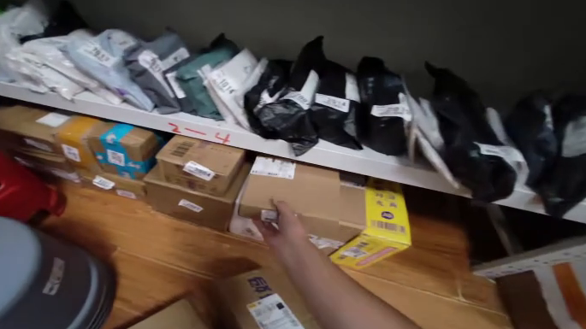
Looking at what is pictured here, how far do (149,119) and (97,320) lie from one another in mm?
543

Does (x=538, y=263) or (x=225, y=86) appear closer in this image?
(x=225, y=86)

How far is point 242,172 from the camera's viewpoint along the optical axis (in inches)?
24.01

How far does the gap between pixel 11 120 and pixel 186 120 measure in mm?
484

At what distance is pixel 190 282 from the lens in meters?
0.557

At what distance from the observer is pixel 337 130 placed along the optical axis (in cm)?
52.0

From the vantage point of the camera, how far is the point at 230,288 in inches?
19.28

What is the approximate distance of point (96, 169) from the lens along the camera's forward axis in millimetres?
594

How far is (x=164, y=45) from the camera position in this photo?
0.467m

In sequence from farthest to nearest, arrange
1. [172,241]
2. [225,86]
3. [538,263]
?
[538,263] > [172,241] > [225,86]

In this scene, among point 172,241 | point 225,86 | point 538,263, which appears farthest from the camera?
point 538,263

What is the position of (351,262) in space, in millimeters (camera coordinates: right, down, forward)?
(134, 313, 684)

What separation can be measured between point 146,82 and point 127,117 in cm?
12.7

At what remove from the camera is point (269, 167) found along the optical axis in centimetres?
55.3

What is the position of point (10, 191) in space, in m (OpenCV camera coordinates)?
(-0.601, 0.071, 0.435)

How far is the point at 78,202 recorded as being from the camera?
647 millimetres

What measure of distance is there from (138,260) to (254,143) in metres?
0.461

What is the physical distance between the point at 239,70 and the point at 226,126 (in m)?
0.133

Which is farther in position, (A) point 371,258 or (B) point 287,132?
(A) point 371,258

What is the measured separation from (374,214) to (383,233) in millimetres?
53

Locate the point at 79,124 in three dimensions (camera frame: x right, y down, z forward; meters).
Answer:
(-0.480, -0.128, 0.517)

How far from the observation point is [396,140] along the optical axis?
51.8cm
